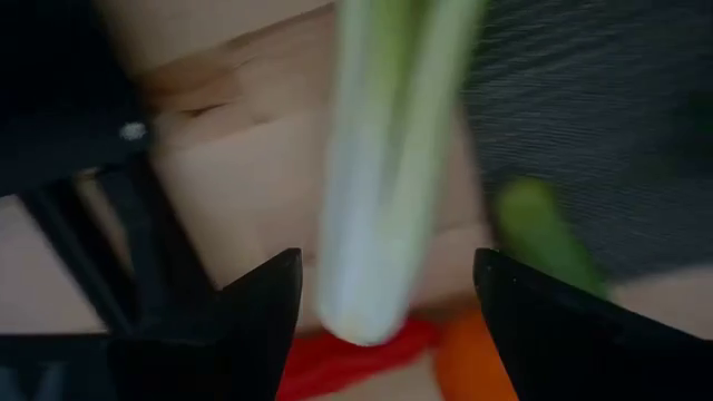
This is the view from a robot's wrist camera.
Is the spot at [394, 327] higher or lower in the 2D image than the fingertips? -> lower
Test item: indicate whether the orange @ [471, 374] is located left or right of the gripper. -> right
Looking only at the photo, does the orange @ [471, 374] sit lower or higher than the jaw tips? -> lower
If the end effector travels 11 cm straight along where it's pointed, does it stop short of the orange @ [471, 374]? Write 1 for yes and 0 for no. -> 0
